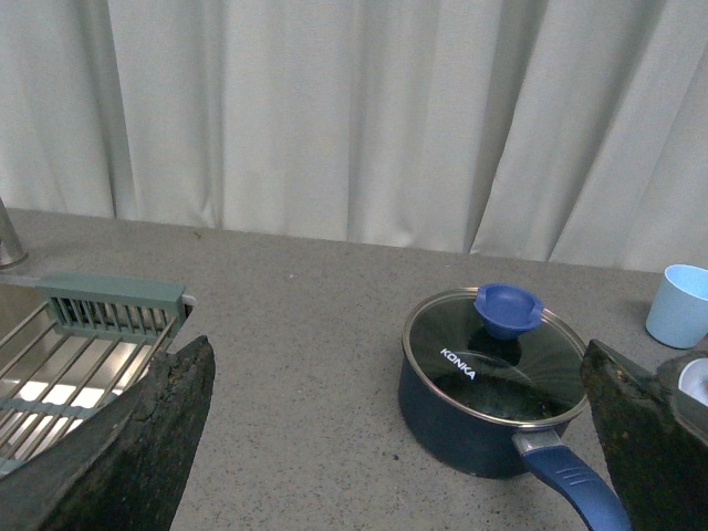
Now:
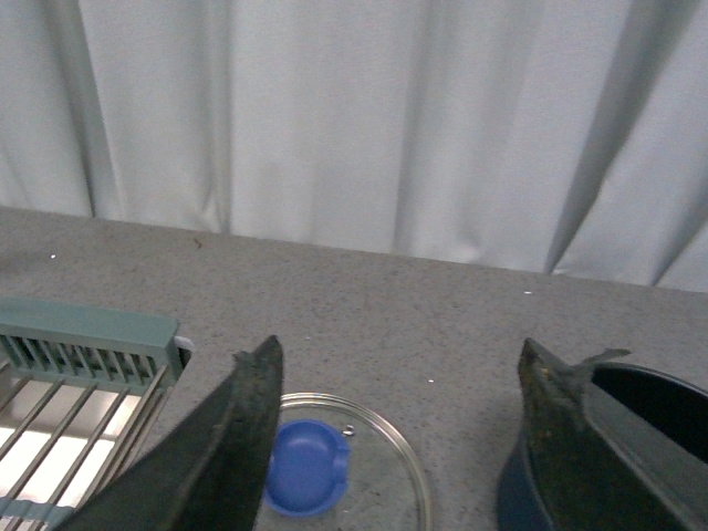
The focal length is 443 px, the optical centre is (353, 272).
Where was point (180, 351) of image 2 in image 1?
[186, 307]
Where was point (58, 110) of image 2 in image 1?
[93, 135]
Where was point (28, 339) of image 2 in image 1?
[73, 300]
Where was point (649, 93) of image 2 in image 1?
[513, 118]
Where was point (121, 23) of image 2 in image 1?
[145, 74]
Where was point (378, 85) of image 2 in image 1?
[328, 115]
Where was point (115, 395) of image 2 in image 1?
[135, 345]
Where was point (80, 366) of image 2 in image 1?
[110, 324]
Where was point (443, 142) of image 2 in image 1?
[378, 154]
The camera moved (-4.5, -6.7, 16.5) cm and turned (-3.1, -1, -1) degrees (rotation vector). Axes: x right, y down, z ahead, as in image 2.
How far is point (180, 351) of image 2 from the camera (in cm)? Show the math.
In image 1: (186, 307)
Lens distortion: small
Corrected for the turn = (186, 307) rotated by (3.1, 1, 1) degrees = (195, 280)
Disparity in y = 280 - 351 = -71 px
Pixels from centre = 280 - 272 = 8 px
Depth = (focal length * move down - pixels from centre * move ahead) / disparity = (443 * (-6.7) - 8 * 16.5) / (-71) = (-2968.1 - 132) / (-71) = -3100.1 / (-71) = 43.7 cm
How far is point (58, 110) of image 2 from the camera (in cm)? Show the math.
In image 1: (93, 135)
Lens distortion: small
Corrected for the turn = (93, 135) rotated by (3.1, 1, 1) degrees = (101, 105)
Disparity in x = 101 - 58 = 43 px
Pixels from centre = 101 - 353 = -252 px
Depth = (focal length * move right - pixels from centre * move ahead) / disparity = (443 * (-4.5) - (-252) * 16.5) / 43 = (-1993.5 - (-4158)) / 43 = 2164.5 / 43 = 50.3 cm
